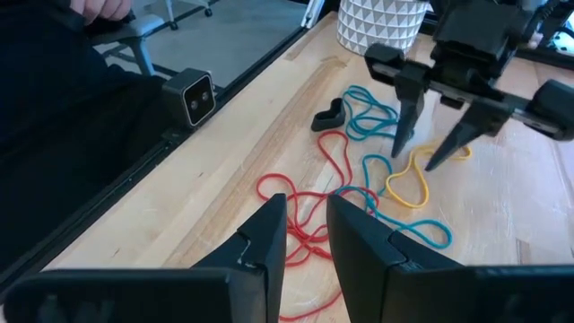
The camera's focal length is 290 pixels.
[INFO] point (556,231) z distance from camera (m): 0.256
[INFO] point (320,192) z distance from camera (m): 0.269
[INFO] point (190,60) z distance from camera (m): 2.036
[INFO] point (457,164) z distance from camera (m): 0.306
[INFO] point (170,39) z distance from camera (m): 2.230
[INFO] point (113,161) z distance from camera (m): 0.489
